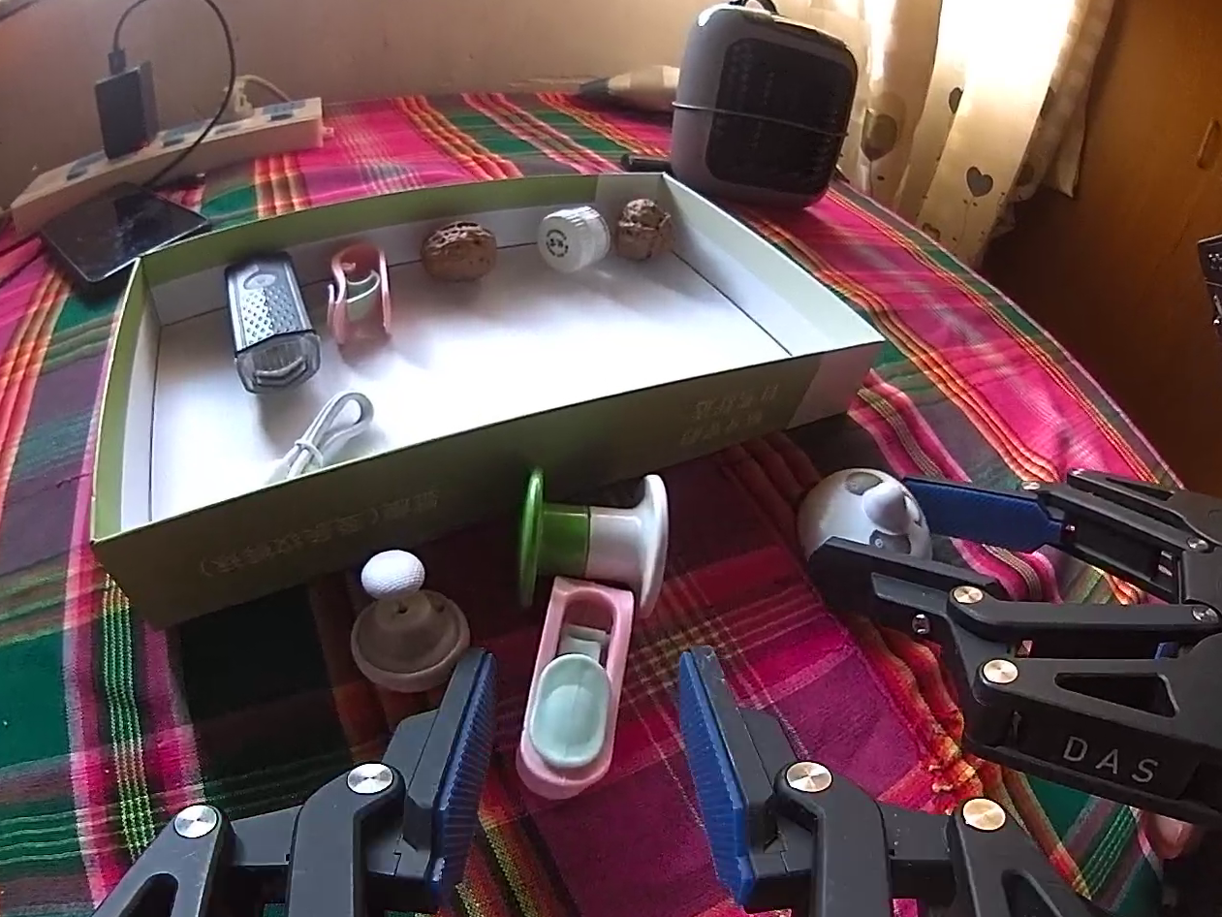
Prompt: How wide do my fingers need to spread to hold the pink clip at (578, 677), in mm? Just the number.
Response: 17

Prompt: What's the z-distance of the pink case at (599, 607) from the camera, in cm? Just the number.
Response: 12.6

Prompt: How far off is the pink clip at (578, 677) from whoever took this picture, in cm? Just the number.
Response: 11.1

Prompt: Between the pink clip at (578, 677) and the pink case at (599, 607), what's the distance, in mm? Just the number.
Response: 19

